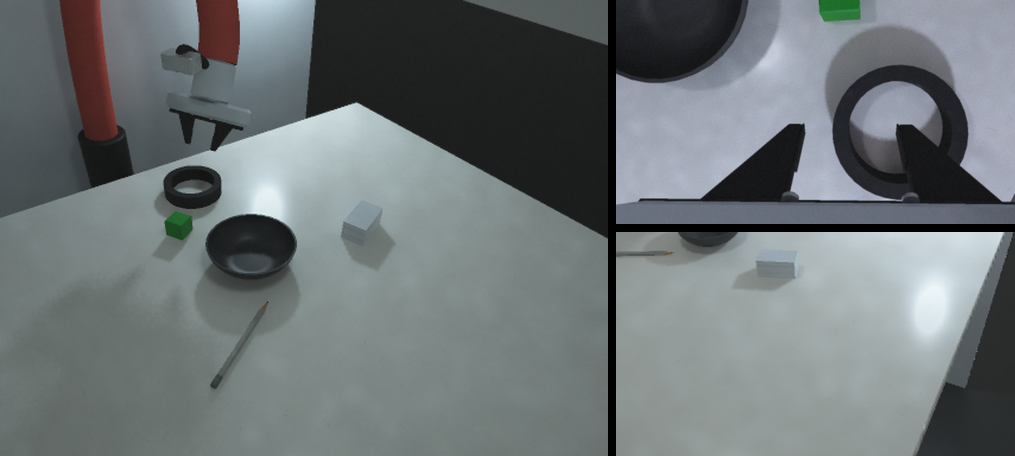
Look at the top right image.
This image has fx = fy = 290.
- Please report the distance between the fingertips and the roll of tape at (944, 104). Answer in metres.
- ~0.108 m
